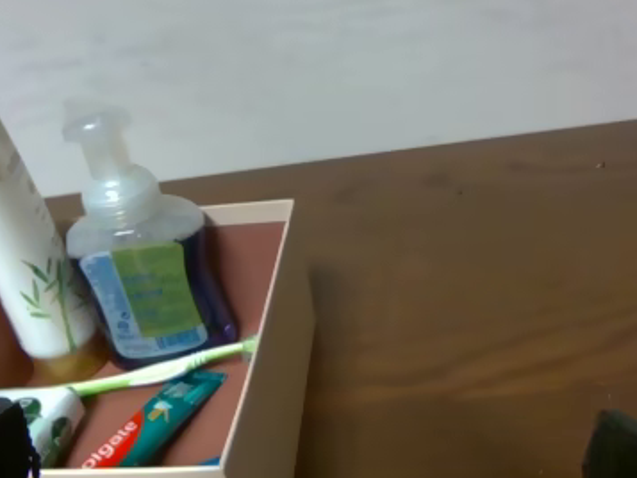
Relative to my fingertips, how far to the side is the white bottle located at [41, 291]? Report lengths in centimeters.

left: 14.7

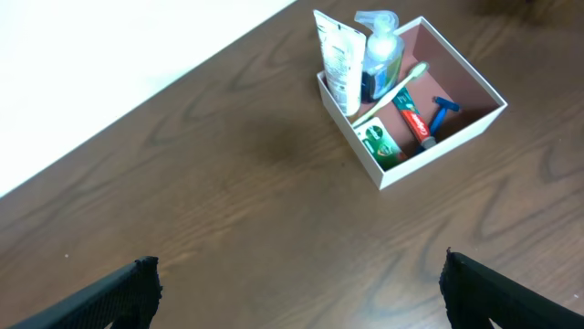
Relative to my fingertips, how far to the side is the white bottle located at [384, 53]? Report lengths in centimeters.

right: 12.8

